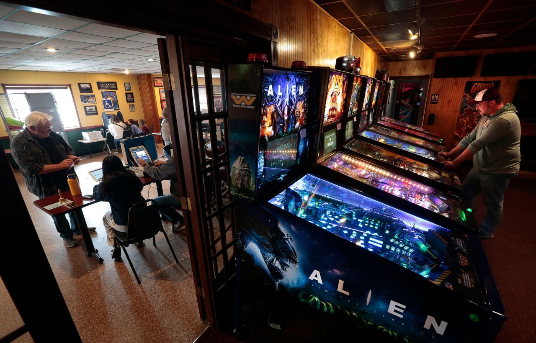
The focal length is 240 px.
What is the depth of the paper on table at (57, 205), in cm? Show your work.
Endpoints: (43, 208), (72, 201)
Physical span ~ 30.8 cm
Span in the image = sqrt((72 - 43)**2 + (208 - 201)**2) = 30 px
Distance = focal length * physical span / span in the image = 240 * 30.8 / 30 = 246.4 cm
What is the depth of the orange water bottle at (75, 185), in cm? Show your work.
Endpoints: (71, 173), (77, 196)
Physical span ~ 26.6 cm
Span in the image = sqrt((77 - 71)**2 + (196 - 173)**2) = 24 px
Distance = focal length * physical span / span in the image = 240 * 26.6 / 24 = 266.0 cm
